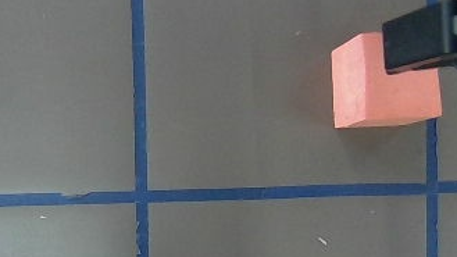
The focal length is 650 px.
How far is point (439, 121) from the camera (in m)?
0.532
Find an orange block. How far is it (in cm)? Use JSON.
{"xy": [371, 97], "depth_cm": 46.6}
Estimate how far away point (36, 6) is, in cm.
51.1
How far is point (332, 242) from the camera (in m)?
0.531
